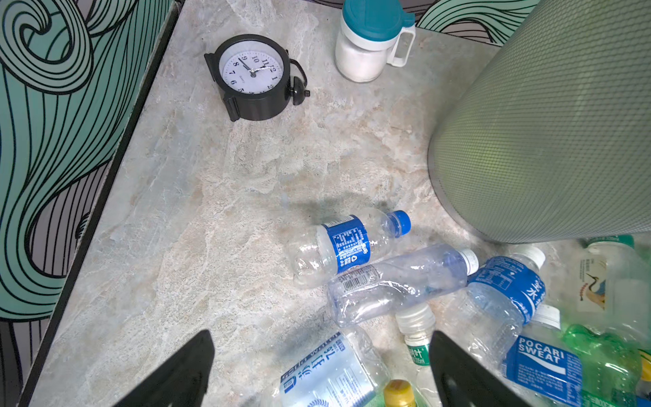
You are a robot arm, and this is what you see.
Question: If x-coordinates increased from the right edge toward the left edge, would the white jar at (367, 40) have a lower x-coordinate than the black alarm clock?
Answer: Yes.

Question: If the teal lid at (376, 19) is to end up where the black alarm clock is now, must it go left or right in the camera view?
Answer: Left.

